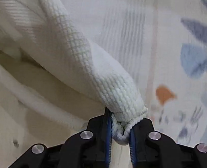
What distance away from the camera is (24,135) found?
324 mm

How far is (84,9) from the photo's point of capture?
13.90 inches

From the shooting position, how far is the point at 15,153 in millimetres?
320

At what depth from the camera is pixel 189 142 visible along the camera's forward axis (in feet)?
1.023

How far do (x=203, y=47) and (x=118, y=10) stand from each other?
0.230 metres

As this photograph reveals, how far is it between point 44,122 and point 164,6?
0.399 m

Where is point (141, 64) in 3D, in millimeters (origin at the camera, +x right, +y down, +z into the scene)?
(80, -41, 328)

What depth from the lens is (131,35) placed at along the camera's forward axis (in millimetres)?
336

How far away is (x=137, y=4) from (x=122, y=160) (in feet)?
1.179

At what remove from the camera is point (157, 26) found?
33.9 cm

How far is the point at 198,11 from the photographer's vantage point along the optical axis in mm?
344

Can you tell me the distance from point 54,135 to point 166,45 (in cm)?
31.7

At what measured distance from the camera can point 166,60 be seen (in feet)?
1.082

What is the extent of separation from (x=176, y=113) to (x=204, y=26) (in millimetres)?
240

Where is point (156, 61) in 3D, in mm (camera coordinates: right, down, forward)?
(115, -49, 329)

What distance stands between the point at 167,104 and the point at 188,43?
0.155m

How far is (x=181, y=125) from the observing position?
1.041 feet

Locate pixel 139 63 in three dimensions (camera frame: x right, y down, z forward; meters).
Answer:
(0.076, -0.044, 0.327)
